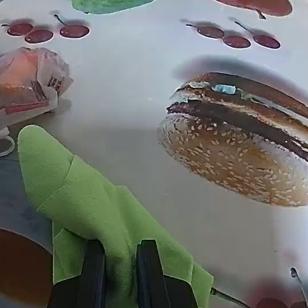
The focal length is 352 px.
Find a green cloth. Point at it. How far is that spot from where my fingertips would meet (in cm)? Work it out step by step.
Where the fingertips would meet: pixel (119, 260), depth: about 12.9 cm
Green cloth: pixel (84, 203), depth: about 11.6 cm
Ahead = object depth - fingertip depth = 11.6 - 12.9 = -1.3 cm
Right of the fingertips: about -1.2 cm
Down from the fingertips: about -2.3 cm
Straight-line distance = sqrt(ahead^2 + right^2 + down^2) = sqrt((-1.3)^2 + (-1.2)^2 + (-2.3)^2) = 2.9 cm
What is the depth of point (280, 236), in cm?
13.3
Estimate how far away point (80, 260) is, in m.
0.117
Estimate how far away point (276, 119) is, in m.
0.174
